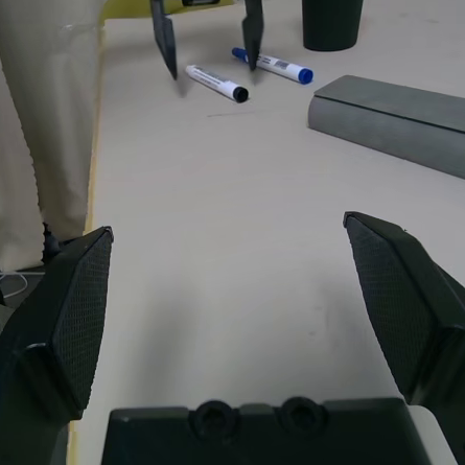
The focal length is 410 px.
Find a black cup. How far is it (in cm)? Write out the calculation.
Location: (333, 4)
Opposite edges: (302, 7), (362, 7)
Size in the image = 362 − 302 = 60 px
True size ≈ 6.5 cm
Distance = focal length × true size ÷ size in the image = 410 × 6.5 ÷ 60 = 44.4 cm
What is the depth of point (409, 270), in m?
0.09
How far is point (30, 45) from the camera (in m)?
1.11
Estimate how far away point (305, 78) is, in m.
0.41
